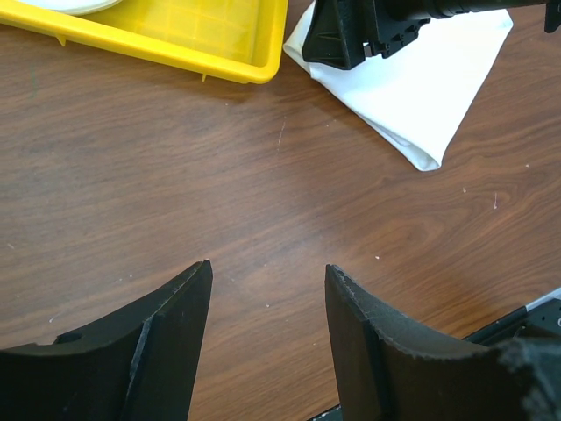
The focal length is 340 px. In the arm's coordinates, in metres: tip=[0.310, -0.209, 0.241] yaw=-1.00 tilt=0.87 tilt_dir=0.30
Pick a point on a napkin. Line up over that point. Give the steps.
Napkin: pixel (429, 96)
Spot straight below the gripper: (210, 232)
Gap right in the image ≈ 0.279 m
Gap up in the image ≈ 0.172 m
Image right, in the arm's axes = (cos(yaw), sin(yaw)) = (cos(-1.00), sin(-1.00)) = (0.540, -0.841)
Image up, in the arm's axes = (-sin(yaw), cos(yaw)) = (0.841, 0.540)
Move = gap right * image right + gap up * image up = 0.279 * (0.540, -0.841) + 0.172 * (0.841, 0.540) = (0.295, -0.142) m
New position = tip + move = (0.310, -0.209) + (0.295, -0.142) = (0.605, -0.351) m
Length of the move = sqrt(0.295^2 + (-0.142)^2) = 0.327 m
Lined up to begin with (within 0.02 m)? 0.327 >= 0.02, so no
